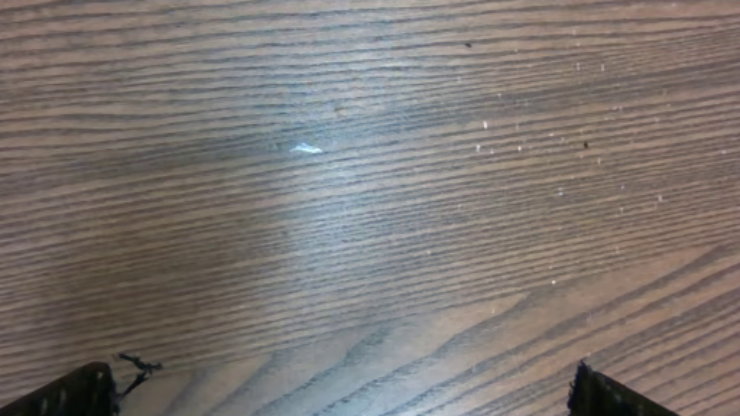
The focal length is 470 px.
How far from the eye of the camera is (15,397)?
6.77 inches

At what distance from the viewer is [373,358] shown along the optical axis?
0.670 feet

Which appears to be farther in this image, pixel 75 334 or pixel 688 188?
pixel 688 188

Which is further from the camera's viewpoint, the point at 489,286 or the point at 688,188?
the point at 688,188

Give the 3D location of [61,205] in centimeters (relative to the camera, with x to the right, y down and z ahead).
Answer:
(-11.8, -0.1, 17.4)

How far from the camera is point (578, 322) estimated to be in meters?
0.227

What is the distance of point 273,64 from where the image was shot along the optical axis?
0.627ft

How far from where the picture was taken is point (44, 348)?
0.174 metres

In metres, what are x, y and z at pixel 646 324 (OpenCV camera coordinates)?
(0.137, 0.058, 0.235)

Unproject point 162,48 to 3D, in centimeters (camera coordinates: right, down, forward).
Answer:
(-8.1, -6.2, 18.1)

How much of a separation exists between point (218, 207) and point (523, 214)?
0.135 meters

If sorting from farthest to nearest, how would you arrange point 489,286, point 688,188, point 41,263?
1. point 688,188
2. point 489,286
3. point 41,263

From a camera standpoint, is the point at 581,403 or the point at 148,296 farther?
the point at 148,296

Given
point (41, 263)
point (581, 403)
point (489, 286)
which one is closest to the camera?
point (581, 403)

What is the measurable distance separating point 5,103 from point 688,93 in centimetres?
30.0

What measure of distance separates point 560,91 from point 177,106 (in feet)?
0.550

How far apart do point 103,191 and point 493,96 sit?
16.8 centimetres

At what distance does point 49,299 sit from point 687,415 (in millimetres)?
304

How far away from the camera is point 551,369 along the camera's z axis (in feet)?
0.735

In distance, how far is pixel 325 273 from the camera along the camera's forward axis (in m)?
0.198

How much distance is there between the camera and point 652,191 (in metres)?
0.233

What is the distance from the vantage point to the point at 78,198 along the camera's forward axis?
0.176m

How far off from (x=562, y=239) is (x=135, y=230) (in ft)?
0.616
